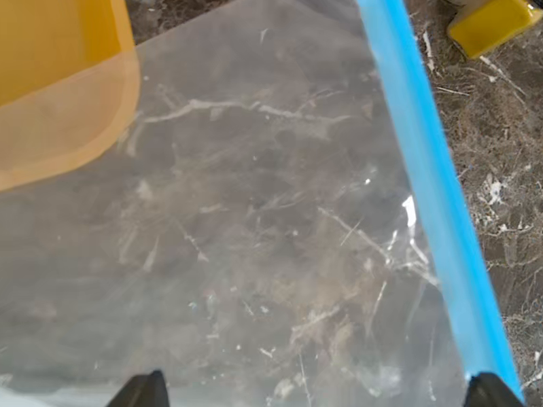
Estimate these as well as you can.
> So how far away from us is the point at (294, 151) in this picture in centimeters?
Approx. 36.6cm.
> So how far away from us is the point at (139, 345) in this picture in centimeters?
Approx. 31.6cm.
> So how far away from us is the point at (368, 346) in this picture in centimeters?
Approx. 36.8cm.
